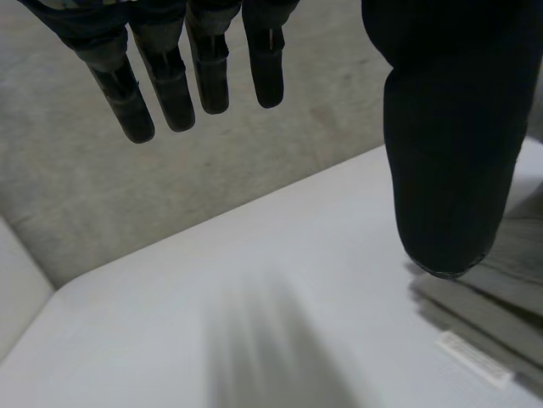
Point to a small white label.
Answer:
(473, 360)

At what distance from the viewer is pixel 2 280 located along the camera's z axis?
1.658 feet

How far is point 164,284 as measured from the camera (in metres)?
0.478

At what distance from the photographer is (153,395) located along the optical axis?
296mm

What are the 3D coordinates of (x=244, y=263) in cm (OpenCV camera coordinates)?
(-3.8, 7.7, 45.4)

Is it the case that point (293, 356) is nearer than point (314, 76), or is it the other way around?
point (293, 356)

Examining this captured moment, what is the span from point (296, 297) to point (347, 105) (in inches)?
17.14

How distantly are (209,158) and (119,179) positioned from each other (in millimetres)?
166

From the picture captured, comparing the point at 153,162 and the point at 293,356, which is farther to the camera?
the point at 153,162

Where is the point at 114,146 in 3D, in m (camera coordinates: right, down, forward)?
(-0.278, -0.106, 0.583)

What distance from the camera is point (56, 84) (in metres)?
0.537

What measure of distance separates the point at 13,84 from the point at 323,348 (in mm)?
605

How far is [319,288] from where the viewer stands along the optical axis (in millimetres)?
354

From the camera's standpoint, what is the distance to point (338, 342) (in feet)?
0.924

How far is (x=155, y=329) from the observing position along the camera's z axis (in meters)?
0.386

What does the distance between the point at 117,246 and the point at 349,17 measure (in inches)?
23.82

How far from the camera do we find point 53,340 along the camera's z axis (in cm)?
44.6
